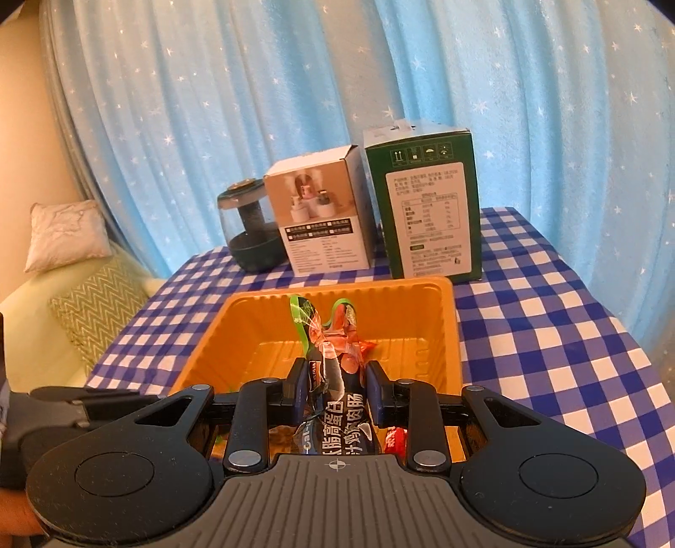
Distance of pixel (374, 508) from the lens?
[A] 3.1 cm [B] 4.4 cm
[B]
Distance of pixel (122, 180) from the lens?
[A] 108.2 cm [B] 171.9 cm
[A]
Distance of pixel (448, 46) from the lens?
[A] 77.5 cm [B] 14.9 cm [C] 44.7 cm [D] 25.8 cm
[C]
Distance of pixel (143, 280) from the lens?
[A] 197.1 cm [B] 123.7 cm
[B]
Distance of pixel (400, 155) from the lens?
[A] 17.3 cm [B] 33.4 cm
[B]
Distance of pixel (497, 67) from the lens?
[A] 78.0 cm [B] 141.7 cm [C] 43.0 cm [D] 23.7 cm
[C]
